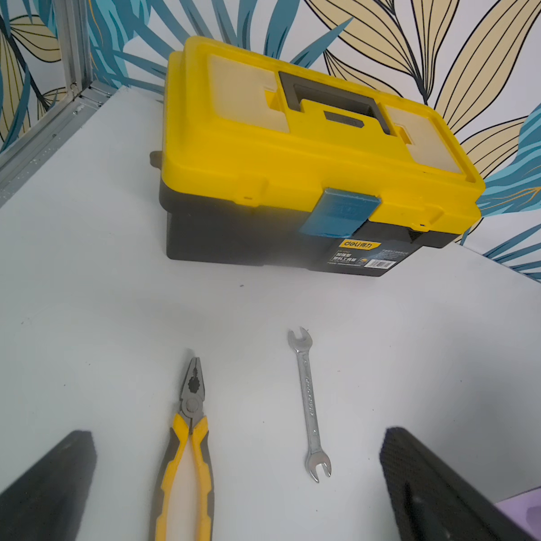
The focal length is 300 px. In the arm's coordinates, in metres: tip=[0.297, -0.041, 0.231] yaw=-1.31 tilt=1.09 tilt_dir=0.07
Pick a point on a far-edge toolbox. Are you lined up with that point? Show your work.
Far-edge toolbox: pixel (297, 154)
Going straight down, the gripper lands at: (153, 468)
Error right in the picture: about 0.068 m
Error up in the picture: about 0.209 m
Picture right, in the arm's axes = (cos(yaw), sin(yaw)) = (cos(-1.31), sin(-1.31)) = (0.258, -0.966)
Picture up, in the arm's axes = (-sin(yaw), cos(yaw)) = (0.966, 0.258)
Move = error right * picture right + error up * picture up = 0.068 * (0.258, -0.966) + 0.209 * (0.966, 0.258) = (0.219, -0.012) m
Goal = tip + move = (0.297, -0.041) + (0.219, -0.012) = (0.516, -0.053) m
Length of the move = sqrt(0.219^2 + (-0.012)^2) = 0.219 m
Lined up (within 0.02 m)? 0.219 >= 0.02, so no
